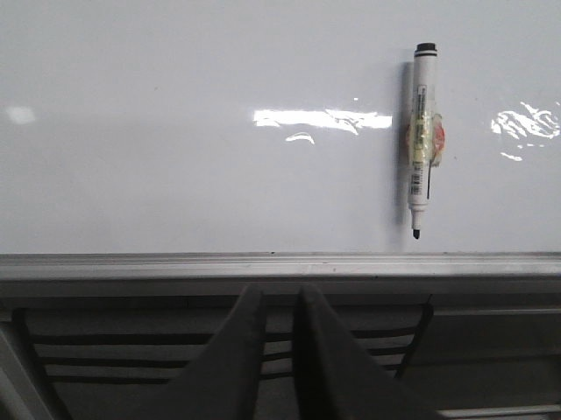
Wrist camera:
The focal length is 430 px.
If the arm reached for the image centre instead of the marker at (422,130), which way would it need to shift to reach the marker at (422,130), left or right?
right
Which side, left or right, should the arm veer to avoid clipping the whiteboard at (168,126)?
right
